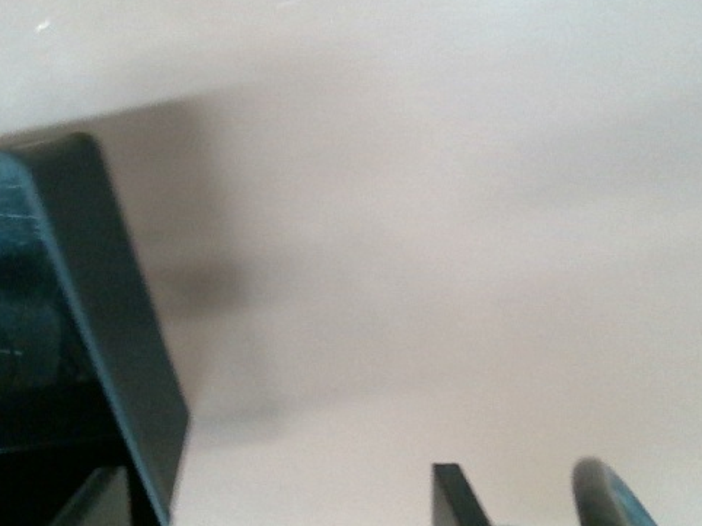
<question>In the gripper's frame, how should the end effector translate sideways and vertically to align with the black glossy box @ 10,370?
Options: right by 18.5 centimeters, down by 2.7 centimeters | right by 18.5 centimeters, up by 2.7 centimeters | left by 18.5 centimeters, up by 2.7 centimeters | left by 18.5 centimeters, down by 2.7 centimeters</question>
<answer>left by 18.5 centimeters, down by 2.7 centimeters</answer>
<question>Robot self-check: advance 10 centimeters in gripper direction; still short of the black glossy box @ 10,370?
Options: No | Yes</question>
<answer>Yes</answer>
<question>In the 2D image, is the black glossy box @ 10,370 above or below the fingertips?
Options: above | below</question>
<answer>above</answer>
